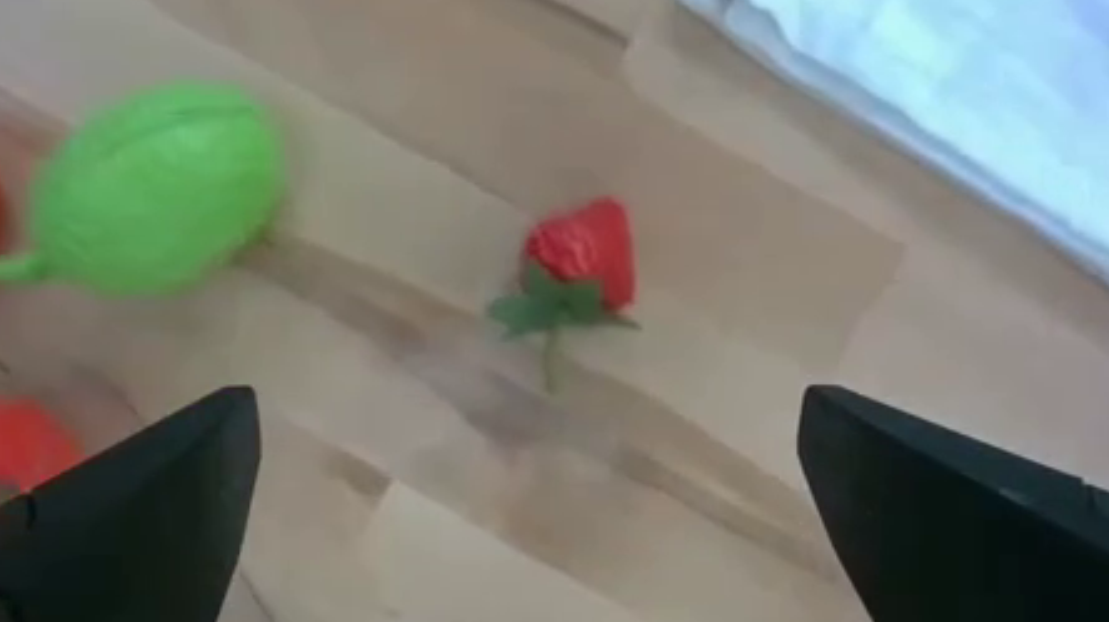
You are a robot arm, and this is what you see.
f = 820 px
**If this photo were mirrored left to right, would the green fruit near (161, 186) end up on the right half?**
yes

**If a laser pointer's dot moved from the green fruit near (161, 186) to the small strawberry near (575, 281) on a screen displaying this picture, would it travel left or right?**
right

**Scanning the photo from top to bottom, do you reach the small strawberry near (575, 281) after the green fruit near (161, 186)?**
yes

